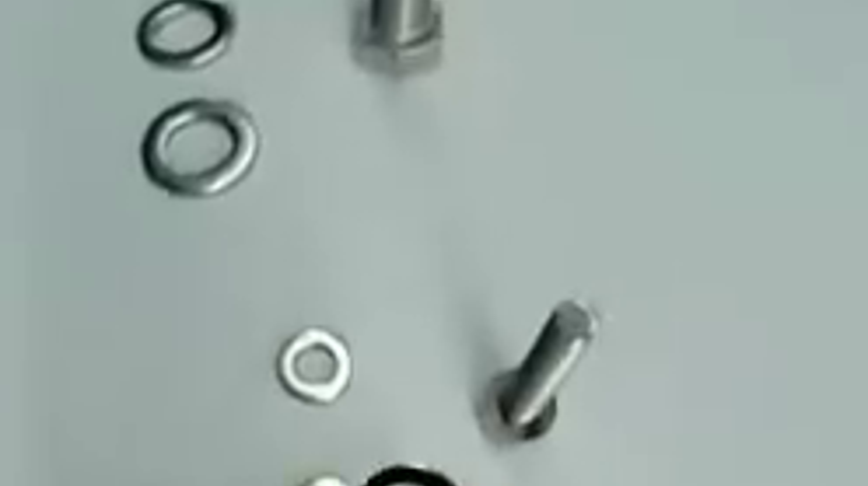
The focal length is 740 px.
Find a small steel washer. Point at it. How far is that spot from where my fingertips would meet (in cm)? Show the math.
Where the fingertips would meet: at (447, 481), depth ≈ 12.8 cm
Small steel washer: at (194, 113), depth ≈ 23.1 cm
Forward = object depth - fingertip depth = 23.1 - 12.8 = 10.3 cm
Right of the fingertips ≈ -7.2 cm
Down from the fingertips ≈ -7.6 cm
Straight-line distance = sqrt(forward^2 + right^2 + down^2) = sqrt(10.3^2 + (-7.2)^2 + (-7.6)^2) = 14.7 cm
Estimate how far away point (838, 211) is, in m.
0.222
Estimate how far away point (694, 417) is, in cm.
18.1
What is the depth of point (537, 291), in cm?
20.2
